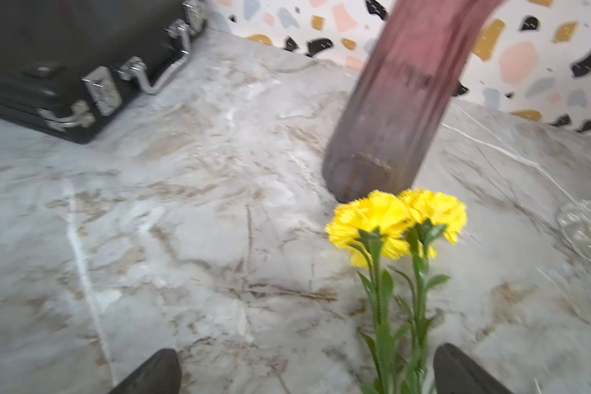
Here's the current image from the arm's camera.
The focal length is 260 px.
left or right from the jaws to the purple vase at pixel x=403, y=86: right
Wrist-cam up/down from the gripper axis toward the purple vase at pixel x=403, y=86: up
gripper tip distance to the shut black case at pixel x=55, y=37: 0.382 m
forward gap from the jaw tips along the approach axis to the purple vase at pixel x=403, y=86: 0.158 m
